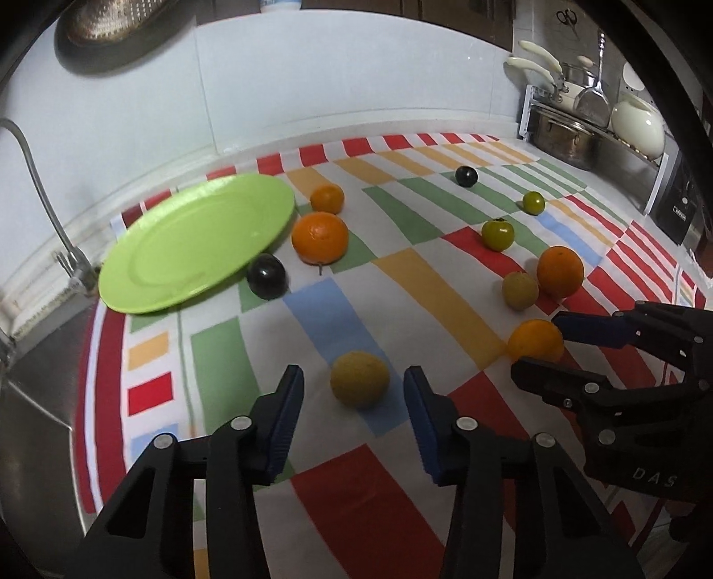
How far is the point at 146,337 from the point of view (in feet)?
0.522

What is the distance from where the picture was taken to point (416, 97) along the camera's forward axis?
14.96 inches

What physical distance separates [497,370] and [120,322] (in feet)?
0.924

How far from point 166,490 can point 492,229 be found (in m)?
0.243

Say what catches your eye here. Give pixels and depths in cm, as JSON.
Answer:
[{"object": "round dull-yellow fruit", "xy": [360, 379], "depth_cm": 11.6}, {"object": "round lime-green plastic plate", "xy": [196, 243], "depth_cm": 22.3}, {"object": "smaller orange", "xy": [328, 198], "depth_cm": 23.0}]

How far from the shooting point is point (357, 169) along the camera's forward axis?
0.324 m

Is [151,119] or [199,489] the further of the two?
[151,119]

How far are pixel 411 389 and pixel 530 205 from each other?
0.874 ft

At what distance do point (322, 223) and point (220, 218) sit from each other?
13.9 cm

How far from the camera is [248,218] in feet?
0.790

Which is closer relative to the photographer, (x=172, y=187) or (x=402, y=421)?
(x=402, y=421)

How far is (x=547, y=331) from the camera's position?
0.120 meters

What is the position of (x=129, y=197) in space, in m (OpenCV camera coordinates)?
(-0.301, -0.141, 0.256)

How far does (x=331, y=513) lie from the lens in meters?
0.094

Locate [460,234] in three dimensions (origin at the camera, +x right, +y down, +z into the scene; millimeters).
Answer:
(94, -60, 222)

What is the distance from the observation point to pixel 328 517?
92mm

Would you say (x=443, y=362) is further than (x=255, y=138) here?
No

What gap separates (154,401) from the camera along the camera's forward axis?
0.127 m
